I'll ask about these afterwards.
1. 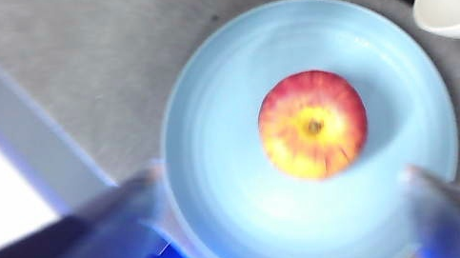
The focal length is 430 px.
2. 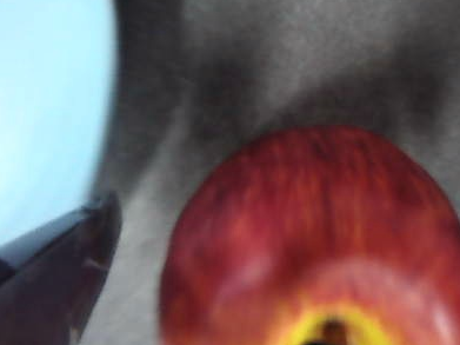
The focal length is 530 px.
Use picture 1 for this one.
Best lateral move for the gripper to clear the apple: left.
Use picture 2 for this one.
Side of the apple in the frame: right.
